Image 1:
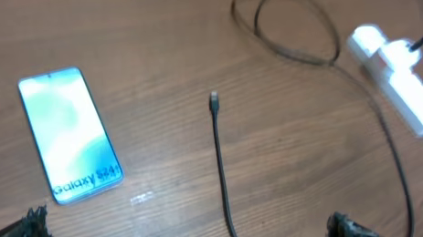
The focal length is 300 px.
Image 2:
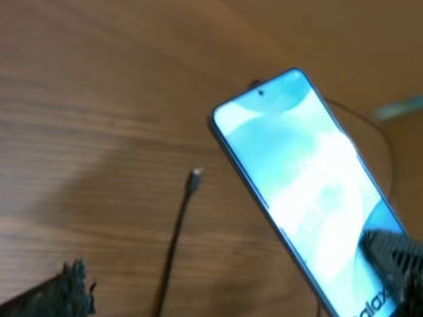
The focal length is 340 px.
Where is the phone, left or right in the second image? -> right
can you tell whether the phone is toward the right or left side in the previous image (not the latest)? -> left
